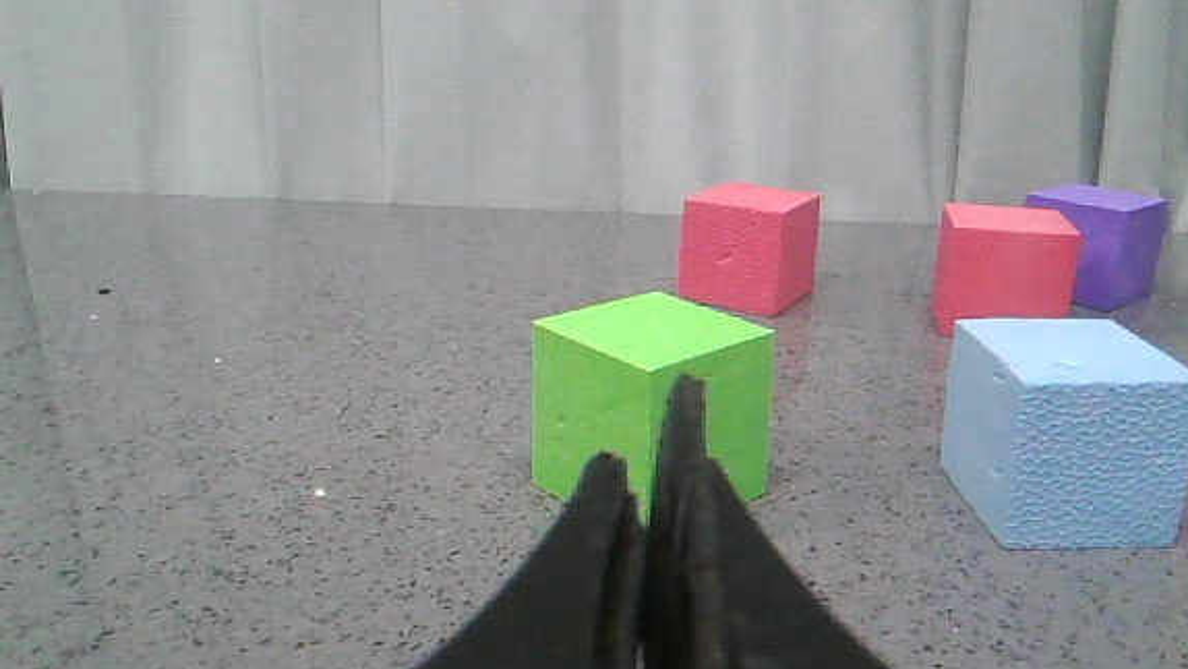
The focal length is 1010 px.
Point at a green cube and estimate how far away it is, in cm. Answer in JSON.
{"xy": [609, 359], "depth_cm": 31.9}
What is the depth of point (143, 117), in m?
0.779
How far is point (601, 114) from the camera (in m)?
0.781
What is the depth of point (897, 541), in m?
0.335
